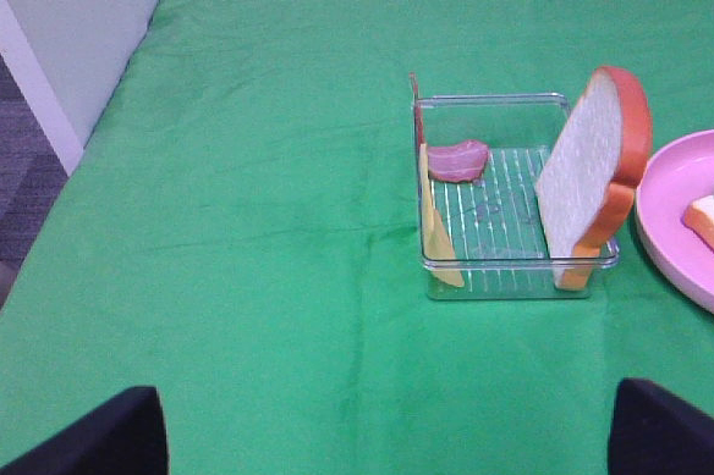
<question>Sideways, where's the bread slice at (x=593, y=170) compared to the fingertips? (Unit: millimeters) Leave out the unit. Use signs: + is left.</question>
<answer>-140</answer>
<question>If the gripper moves 100 mm in the direction it points, is it still short of the bread slice at (x=593, y=170), or not? True or false?</question>
<answer>True.</answer>
